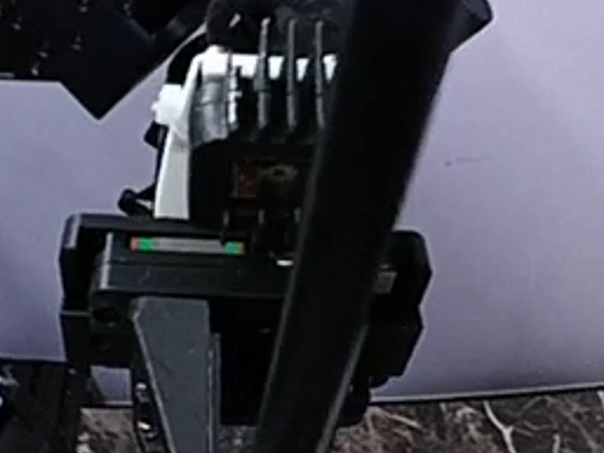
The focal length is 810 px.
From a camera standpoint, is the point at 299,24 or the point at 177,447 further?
the point at 177,447

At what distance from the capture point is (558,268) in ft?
2.302

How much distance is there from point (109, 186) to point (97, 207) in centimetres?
2.2

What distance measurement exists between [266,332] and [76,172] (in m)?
0.439

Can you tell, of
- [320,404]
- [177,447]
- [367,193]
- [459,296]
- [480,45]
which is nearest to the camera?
[367,193]

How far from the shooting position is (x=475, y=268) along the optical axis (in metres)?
0.688

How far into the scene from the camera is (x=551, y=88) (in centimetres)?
60.7

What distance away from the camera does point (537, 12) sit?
0.573 m

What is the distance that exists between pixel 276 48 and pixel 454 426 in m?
0.584

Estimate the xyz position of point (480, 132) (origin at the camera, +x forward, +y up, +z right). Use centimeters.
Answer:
(62.0, 7.3, 14.1)

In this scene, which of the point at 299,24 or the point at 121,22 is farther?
the point at 121,22

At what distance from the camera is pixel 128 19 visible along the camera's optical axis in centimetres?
24.6

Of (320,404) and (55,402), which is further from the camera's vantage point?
(55,402)

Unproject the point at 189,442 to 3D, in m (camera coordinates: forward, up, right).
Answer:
(0.181, -0.050, -0.026)

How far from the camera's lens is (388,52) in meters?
0.067

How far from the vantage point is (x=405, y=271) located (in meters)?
0.222

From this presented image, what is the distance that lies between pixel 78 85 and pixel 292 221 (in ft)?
0.408

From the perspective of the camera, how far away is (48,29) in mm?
252

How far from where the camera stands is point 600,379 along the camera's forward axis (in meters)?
0.790

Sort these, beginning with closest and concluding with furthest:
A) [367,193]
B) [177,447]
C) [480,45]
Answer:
[367,193], [177,447], [480,45]

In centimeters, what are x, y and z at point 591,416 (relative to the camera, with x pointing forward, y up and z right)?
(68.9, -17.5, 26.2)

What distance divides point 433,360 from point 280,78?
62.8cm

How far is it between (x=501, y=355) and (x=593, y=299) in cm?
10.2
